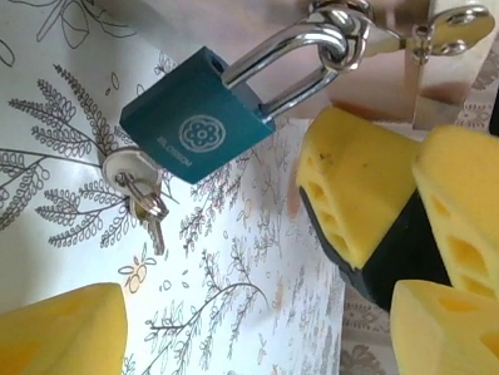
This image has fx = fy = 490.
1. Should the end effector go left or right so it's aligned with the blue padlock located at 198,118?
Left.
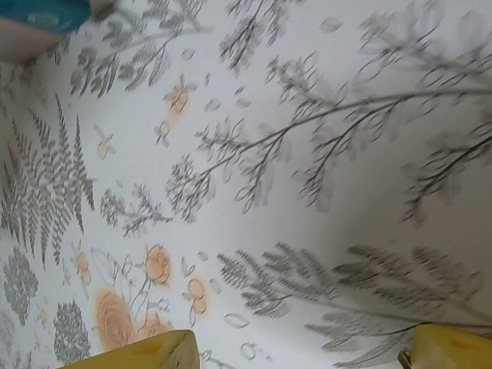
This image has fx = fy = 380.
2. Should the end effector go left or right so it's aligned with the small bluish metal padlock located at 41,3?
Left.
